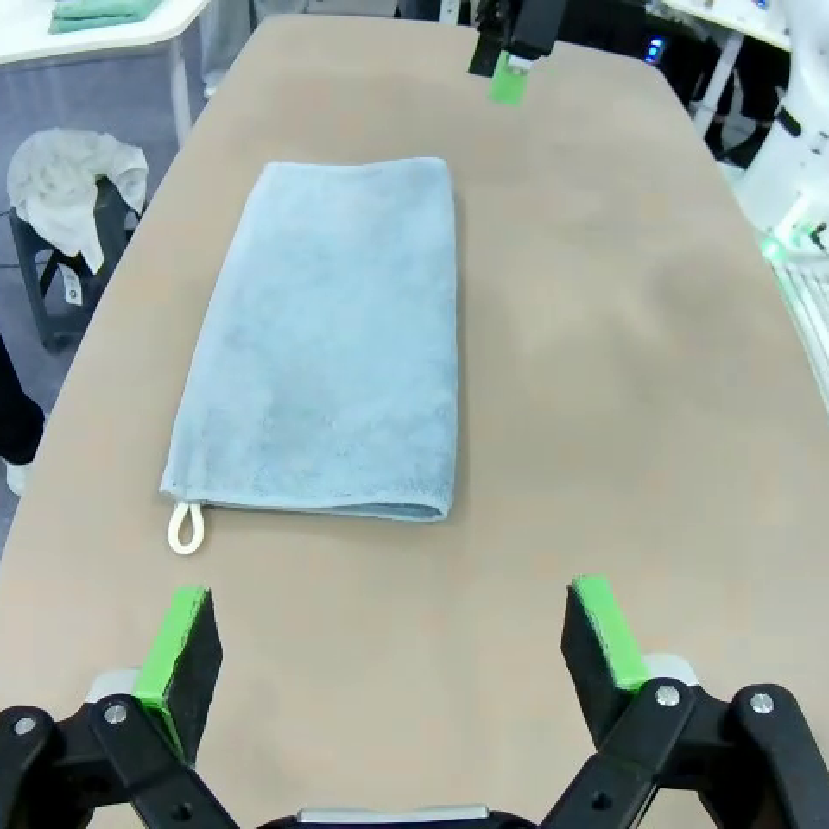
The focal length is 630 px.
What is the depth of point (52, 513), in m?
0.348
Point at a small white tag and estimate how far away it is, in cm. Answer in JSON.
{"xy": [71, 284], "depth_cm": 131.3}
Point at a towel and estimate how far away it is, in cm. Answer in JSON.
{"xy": [320, 396], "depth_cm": 40.8}
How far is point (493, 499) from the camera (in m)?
0.378
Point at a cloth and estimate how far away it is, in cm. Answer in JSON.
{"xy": [56, 168], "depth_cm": 116.5}
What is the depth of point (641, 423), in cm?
41.8
